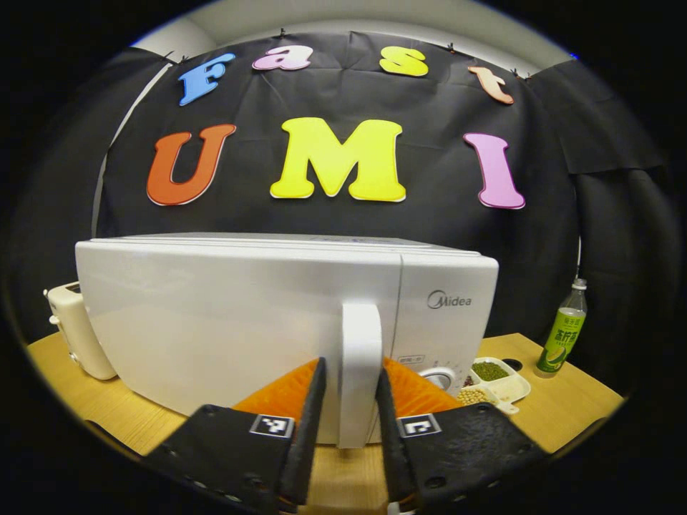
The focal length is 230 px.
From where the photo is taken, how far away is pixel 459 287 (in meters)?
0.12

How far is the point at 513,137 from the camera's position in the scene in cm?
50.2

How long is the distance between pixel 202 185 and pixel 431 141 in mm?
639

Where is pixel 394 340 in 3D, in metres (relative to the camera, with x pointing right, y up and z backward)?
(0.031, -0.057, -0.128)

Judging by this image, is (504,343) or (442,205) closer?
(504,343)

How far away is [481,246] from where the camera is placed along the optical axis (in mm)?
520

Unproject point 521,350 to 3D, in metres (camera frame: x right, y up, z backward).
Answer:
(0.390, -0.233, -0.350)

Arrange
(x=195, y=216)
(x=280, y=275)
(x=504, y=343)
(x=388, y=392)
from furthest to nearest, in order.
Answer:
(x=195, y=216), (x=504, y=343), (x=280, y=275), (x=388, y=392)

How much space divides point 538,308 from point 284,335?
77.3 cm

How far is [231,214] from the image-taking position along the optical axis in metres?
0.52

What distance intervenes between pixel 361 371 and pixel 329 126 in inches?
24.72

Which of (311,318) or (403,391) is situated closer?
(403,391)

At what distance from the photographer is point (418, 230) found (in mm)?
524

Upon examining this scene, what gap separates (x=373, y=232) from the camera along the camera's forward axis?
526 mm

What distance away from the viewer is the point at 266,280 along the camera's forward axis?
0.393 feet

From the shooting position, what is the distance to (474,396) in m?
0.23

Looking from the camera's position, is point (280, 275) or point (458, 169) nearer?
point (280, 275)

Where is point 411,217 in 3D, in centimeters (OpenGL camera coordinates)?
(16.2, 11.1, -52.5)

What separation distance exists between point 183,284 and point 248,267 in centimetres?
5.1

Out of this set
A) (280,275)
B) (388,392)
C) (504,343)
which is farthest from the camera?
(504,343)

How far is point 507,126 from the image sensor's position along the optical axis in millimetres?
501

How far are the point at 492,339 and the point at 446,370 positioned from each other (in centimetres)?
43.5
